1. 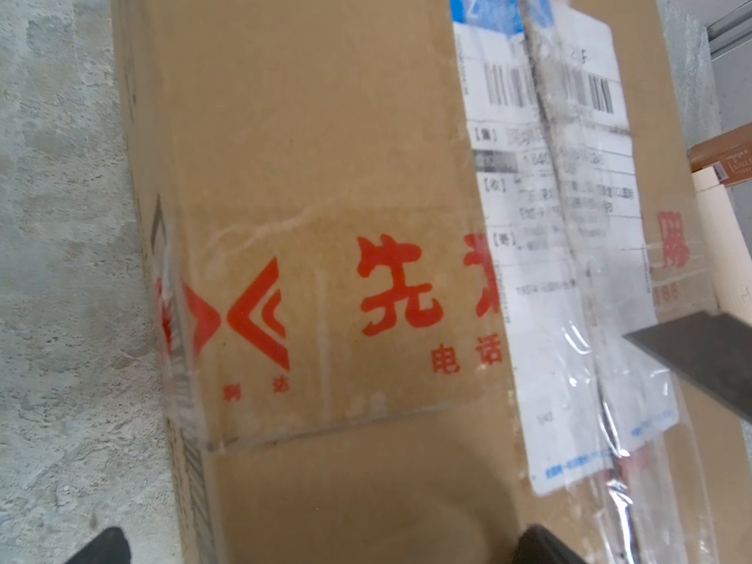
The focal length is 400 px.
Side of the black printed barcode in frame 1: right.
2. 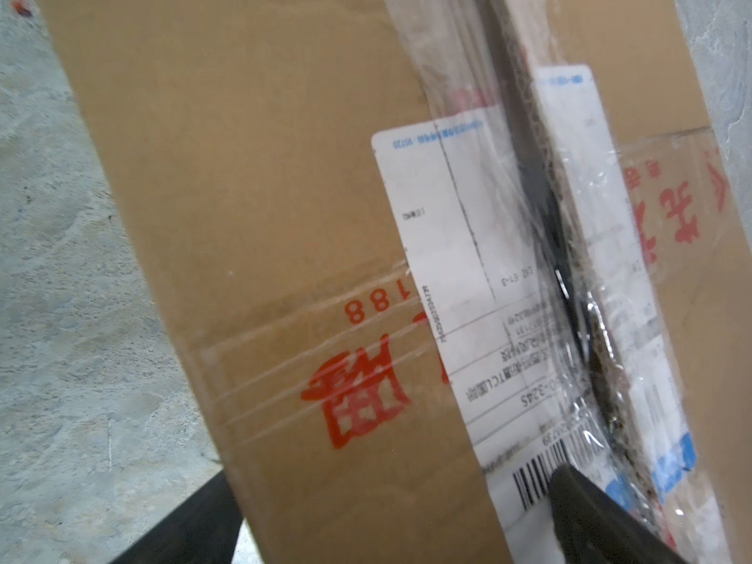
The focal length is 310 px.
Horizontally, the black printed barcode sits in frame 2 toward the right.
